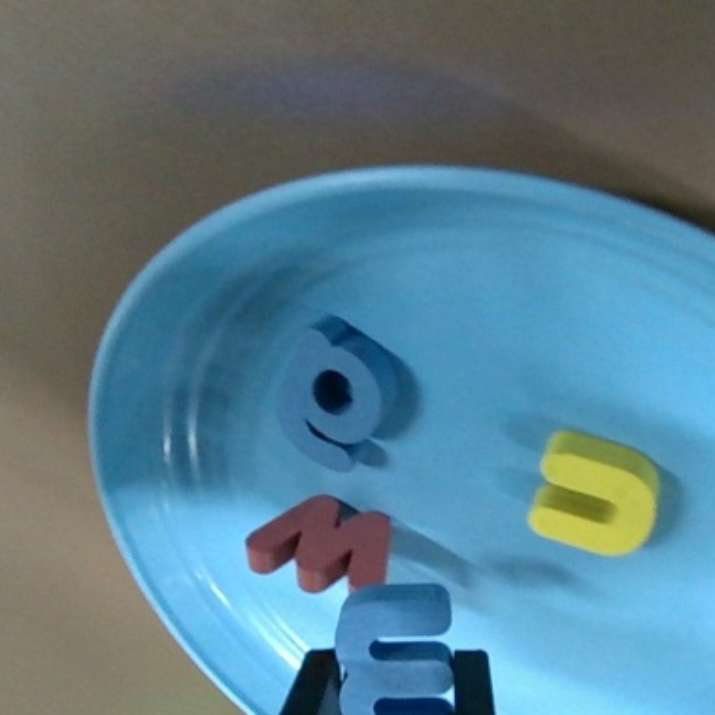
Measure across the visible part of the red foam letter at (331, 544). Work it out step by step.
Real size ~ 3.3 cm
Endpoints: (246, 544), (389, 544)
Size in the image = 389 - 246 = 143 px
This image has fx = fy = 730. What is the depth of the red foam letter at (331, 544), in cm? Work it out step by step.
Depth = focal length * real size / size in the image = 730 * 3.3 / 143 = 16.8 cm
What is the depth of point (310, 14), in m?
0.123
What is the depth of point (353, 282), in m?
0.144
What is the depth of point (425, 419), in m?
0.158
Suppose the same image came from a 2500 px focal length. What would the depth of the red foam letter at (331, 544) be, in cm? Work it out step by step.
Depth = focal length * real size / size in the image = 2500 * 3.3 / 143 = 57.7 cm
